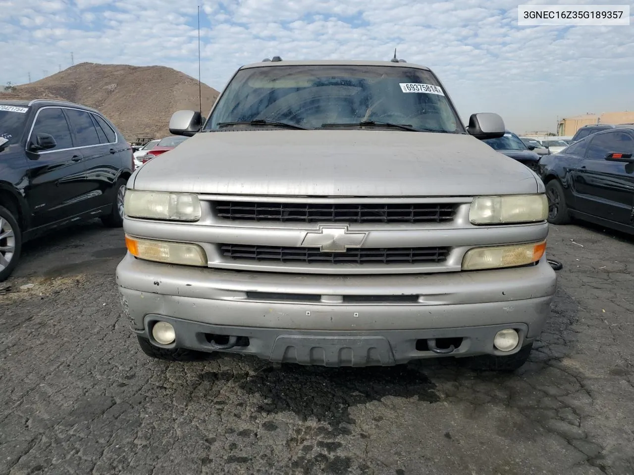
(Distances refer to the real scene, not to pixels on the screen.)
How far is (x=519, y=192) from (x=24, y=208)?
4764 mm

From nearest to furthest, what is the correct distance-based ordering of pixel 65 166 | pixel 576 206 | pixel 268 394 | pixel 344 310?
1. pixel 344 310
2. pixel 268 394
3. pixel 65 166
4. pixel 576 206

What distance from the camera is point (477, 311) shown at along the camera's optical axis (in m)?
2.15

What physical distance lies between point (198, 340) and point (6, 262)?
3.43m

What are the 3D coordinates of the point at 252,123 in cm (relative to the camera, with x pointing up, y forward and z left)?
(78, 330, 44)

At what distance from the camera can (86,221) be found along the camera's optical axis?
6.35m

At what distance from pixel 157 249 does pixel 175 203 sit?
251 millimetres

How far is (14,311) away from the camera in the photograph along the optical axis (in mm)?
3859

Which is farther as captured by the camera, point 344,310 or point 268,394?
point 268,394

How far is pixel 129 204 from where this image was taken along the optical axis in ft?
7.87

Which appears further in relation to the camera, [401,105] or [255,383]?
[401,105]

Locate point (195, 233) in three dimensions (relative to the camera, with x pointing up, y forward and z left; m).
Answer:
(0.02, 2.24, 0.56)

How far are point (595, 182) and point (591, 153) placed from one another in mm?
655

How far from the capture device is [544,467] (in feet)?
6.70

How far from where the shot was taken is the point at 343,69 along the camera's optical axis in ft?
12.2

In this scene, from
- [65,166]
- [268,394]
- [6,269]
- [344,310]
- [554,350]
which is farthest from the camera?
[65,166]

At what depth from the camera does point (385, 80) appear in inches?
142

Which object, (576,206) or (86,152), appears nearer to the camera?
(86,152)

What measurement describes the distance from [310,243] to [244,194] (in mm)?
377

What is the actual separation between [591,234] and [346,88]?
5453 mm

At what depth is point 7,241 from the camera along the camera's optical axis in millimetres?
4699

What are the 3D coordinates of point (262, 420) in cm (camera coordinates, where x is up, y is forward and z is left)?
(-90, 238, 27)

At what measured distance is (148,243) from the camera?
7.74 feet
